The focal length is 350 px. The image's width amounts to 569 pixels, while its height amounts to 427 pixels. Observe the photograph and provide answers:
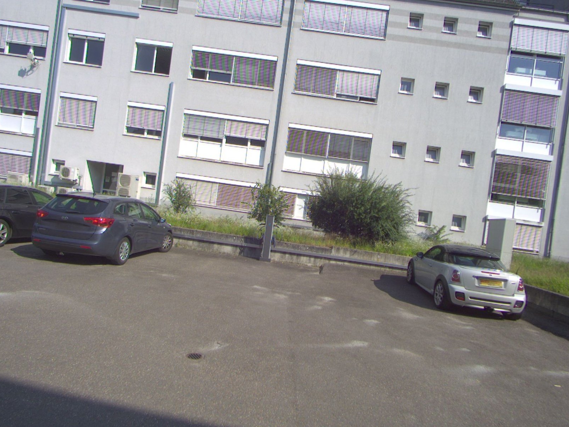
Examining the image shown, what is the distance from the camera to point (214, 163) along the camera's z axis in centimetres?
1744

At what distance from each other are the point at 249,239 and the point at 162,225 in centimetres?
307

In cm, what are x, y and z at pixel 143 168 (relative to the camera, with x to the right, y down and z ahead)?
(-703, -213, 1746)

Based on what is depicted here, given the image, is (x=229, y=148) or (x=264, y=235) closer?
(x=264, y=235)

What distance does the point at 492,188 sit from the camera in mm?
17298

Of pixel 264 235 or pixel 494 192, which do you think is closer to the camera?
pixel 264 235

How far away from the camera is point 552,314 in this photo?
781 centimetres

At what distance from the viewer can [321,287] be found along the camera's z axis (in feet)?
27.5

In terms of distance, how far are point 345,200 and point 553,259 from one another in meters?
8.76

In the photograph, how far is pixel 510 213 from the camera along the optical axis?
57.2 feet

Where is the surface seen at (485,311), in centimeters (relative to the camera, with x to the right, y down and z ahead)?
(457, 215, 801)

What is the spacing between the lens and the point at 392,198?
12827 millimetres

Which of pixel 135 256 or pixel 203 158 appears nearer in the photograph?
pixel 135 256

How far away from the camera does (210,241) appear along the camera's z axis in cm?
1195

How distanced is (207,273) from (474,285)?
5812 millimetres

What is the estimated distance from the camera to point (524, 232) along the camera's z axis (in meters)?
17.3

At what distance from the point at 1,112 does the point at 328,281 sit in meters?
18.9

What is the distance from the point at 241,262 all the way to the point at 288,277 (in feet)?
6.94

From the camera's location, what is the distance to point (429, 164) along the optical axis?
1738 centimetres

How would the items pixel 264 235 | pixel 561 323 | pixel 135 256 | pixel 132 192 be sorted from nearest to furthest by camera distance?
1. pixel 561 323
2. pixel 135 256
3. pixel 264 235
4. pixel 132 192

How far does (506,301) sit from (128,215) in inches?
329

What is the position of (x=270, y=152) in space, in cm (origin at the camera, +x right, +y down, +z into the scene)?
(-69, -291, 1745)

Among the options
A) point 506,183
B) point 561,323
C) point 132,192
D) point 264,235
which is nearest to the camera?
point 561,323
